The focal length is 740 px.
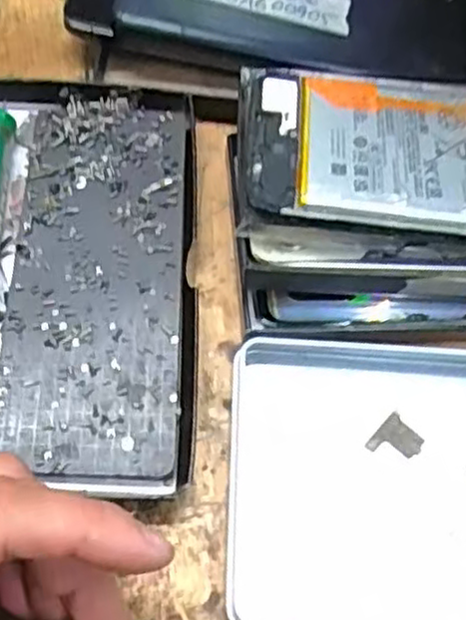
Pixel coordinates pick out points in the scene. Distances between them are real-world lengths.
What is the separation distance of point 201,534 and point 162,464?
2.8 cm

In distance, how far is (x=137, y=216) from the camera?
294 millimetres

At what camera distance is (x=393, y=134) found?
0.919 ft

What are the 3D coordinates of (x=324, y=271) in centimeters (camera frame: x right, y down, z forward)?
(3.3, -1.4, 27.5)

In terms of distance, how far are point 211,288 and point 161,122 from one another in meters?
0.077

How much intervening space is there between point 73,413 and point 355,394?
0.105 meters

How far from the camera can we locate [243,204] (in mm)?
266

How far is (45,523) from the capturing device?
177mm

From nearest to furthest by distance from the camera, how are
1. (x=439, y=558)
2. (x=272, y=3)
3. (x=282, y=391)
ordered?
(x=439, y=558), (x=282, y=391), (x=272, y=3)

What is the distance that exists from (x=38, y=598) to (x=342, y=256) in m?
0.154

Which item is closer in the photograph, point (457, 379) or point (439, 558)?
point (439, 558)

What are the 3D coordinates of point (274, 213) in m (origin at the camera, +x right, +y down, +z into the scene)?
(0.014, -0.033, 0.260)

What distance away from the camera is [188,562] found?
0.825 ft

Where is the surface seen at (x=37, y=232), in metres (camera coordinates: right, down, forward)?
(-0.078, -0.031, 0.289)

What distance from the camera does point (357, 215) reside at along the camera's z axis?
0.860ft

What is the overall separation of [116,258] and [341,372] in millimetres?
97

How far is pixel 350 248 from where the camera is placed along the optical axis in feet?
0.890

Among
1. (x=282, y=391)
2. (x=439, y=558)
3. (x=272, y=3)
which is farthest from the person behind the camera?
(x=272, y=3)

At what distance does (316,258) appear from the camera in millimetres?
275

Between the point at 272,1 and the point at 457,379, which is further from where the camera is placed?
the point at 272,1

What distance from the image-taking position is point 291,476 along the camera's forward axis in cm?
26.4

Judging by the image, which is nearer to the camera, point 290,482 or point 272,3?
point 290,482

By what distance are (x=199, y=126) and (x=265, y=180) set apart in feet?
0.254
